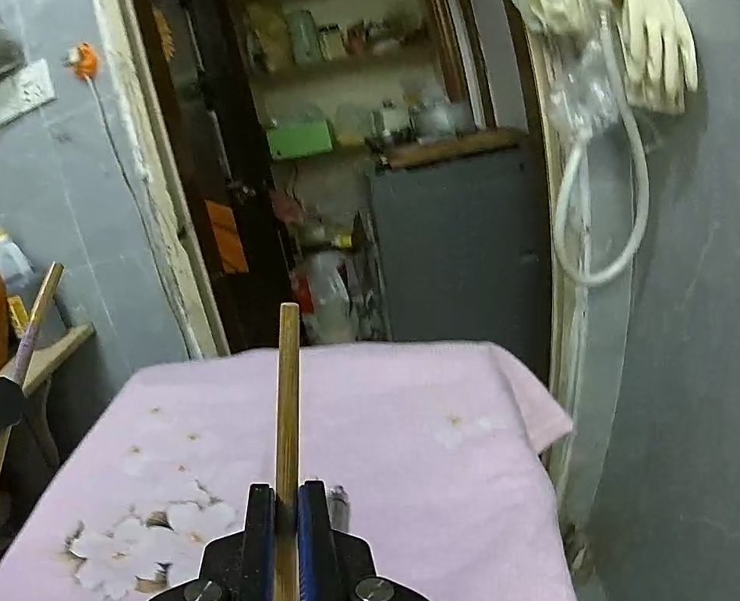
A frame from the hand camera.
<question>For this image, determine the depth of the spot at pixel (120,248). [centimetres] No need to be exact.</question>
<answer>80 centimetres.</answer>
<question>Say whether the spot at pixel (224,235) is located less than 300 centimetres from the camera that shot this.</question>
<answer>Yes.</answer>
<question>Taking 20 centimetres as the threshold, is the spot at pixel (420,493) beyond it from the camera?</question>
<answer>Yes.</answer>
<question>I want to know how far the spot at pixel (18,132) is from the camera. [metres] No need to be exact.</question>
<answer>0.70 metres.</answer>
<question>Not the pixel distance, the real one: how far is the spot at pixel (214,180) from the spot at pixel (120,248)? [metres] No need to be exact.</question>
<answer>0.80 metres.</answer>
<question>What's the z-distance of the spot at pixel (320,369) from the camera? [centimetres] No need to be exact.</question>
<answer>55 centimetres.</answer>
